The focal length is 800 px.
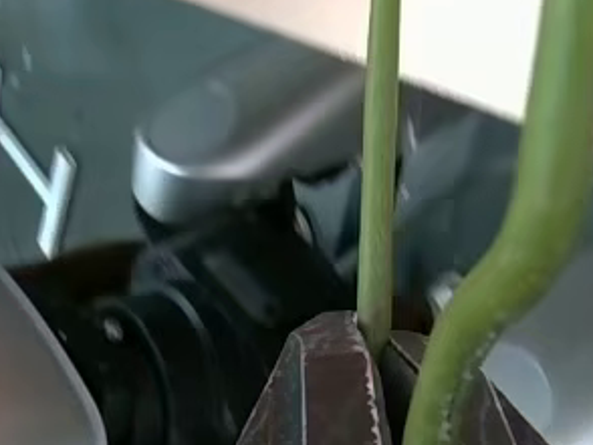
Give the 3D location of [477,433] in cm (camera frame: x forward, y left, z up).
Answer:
(6.5, -1.5, -1.8)

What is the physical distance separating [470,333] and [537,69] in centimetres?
1.9

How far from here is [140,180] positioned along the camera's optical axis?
444mm

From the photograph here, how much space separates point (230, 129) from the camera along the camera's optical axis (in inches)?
17.09

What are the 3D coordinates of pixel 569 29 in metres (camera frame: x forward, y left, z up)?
(0.052, -0.018, 0.012)

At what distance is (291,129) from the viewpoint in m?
0.44

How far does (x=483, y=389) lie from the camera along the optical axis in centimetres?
7.0

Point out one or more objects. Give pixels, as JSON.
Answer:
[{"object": "wire", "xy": [565, 117]}]

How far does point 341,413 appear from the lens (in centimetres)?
6.8

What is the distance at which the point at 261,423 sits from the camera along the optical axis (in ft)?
0.23

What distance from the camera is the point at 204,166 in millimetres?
425

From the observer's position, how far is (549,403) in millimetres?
318
